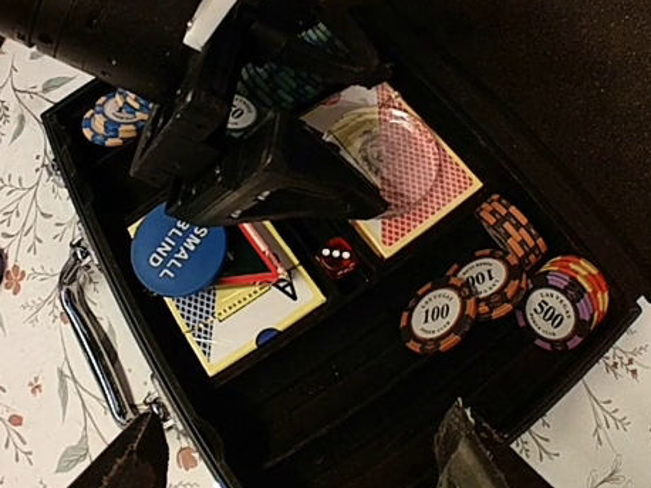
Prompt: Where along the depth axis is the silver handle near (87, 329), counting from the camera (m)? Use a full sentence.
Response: Measured from the camera, the silver handle near (87, 329) is 0.240 metres away.

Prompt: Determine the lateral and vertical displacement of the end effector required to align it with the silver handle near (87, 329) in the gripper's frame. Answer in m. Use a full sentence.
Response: In gripper coordinates, pointing the fingers straight at the silver handle near (87, 329) calls for a shift of 0.115 metres to the left and 0.084 metres down.

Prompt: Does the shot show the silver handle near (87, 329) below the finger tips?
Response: No.

